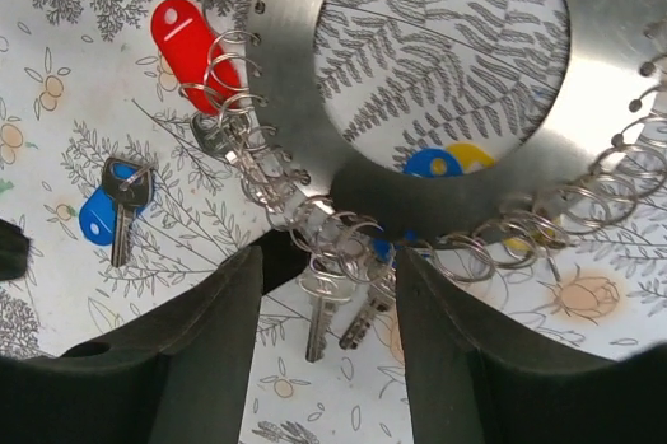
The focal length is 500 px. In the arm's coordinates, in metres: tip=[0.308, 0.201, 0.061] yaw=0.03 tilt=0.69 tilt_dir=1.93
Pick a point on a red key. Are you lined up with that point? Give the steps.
Red key: at (182, 36)
Going straight down, the gripper lands at: (359, 220)
Offset right in the picture ≈ -0.072 m
Offset up in the picture ≈ 0.069 m
Picture right, in the arm's axes = (cos(yaw), sin(yaw)) = (cos(0.03), sin(0.03)) = (1.000, 0.030)
Picture up, in the arm's axes = (-sin(yaw), cos(yaw)) = (-0.030, 1.000)
Move = offset right · picture right + offset up · picture up = -0.072 · (1.000, 0.030) + 0.069 · (-0.030, 1.000) = (-0.074, 0.067) m
New position = tip + move = (0.308, 0.201) + (-0.074, 0.067) = (0.234, 0.268) m
Distance to move = √((-0.074)² + 0.067²) = 0.100 m
Lined up (within 0.02 m)? 0.100 ≥ 0.02, so no
